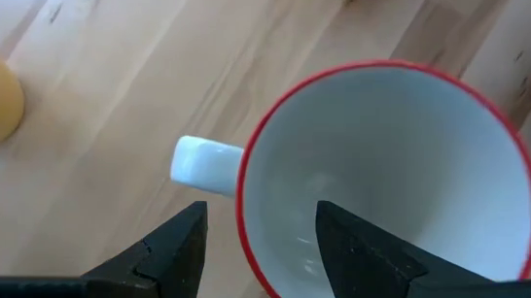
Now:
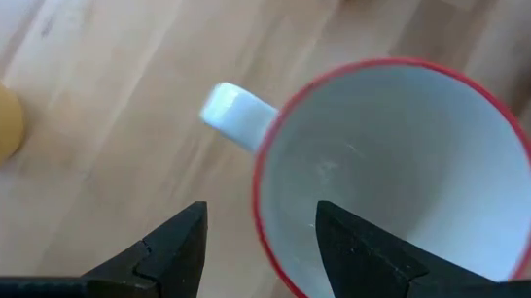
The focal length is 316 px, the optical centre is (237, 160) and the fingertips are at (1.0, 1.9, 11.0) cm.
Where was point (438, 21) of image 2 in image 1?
[440, 26]
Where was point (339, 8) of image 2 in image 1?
[342, 10]
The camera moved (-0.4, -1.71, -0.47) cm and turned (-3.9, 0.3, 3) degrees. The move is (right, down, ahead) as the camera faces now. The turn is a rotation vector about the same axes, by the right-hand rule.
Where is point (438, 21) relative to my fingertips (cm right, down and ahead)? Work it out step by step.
Match in image 1: (440, 26)
Lens distortion: small
With the camera's turn undone = (440, 26) rotated by (3.9, -0.3, -3) degrees = (436, -11)
Shift in y = -11 - 21 = -32 px
Pixels from centre = -11 - 160 = -171 px
Depth = (focal length * move down - pixels from centre * move ahead) / shift = (316 * (-1.71) - (-171) * (-0.47)) / (-32) = (-540.36 - 80.37) / (-32) = -620.73 / (-32) = 19.4 cm
Right of the camera ~ 12.5 cm
Down from the camera ~ -8.7 cm
Offset = (right, down, depth) - fingertips = (12.5, -8.7, 19.4) - (1.0, 1.9, 11.0) = (11.5, -10.6, 8.4) cm
Would the fingertips close on that exact spot? no
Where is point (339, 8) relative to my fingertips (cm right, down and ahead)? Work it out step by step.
Match in image 1: (342, 10)
Lens distortion: small
With the camera's turn undone = (342, 10) rotated by (3.9, -0.3, -3) degrees = (335, -23)
Shift in y = -23 - 8 = -31 px
Pixels from centre = -23 - 160 = -183 px
Depth = (focal length * move down - pixels from centre * move ahead) / shift = (316 * (-1.71) - (-183) * (-0.47)) / (-31) = (-540.36 - 86.01) / (-31) = -626.37 / (-31) = 20.2 cm
Right of the camera ~ 6.6 cm
Down from the camera ~ -9.9 cm
Offset = (right, down, depth) - fingertips = (6.6, -9.9, 20.2) - (1.0, 1.9, 11.0) = (5.6, -11.8, 9.2) cm
Would the fingertips close on that exact spot? no
